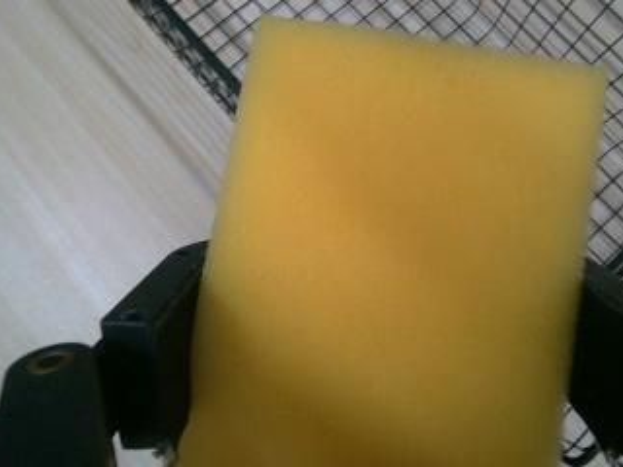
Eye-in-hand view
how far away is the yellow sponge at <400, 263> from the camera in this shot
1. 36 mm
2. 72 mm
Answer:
2. 72 mm
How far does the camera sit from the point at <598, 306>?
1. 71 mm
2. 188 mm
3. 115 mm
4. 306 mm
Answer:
1. 71 mm
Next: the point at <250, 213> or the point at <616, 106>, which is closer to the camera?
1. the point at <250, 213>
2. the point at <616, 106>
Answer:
1. the point at <250, 213>
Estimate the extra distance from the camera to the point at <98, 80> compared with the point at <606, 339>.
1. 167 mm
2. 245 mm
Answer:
1. 167 mm
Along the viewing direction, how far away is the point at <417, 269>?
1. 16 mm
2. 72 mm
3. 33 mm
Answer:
2. 72 mm
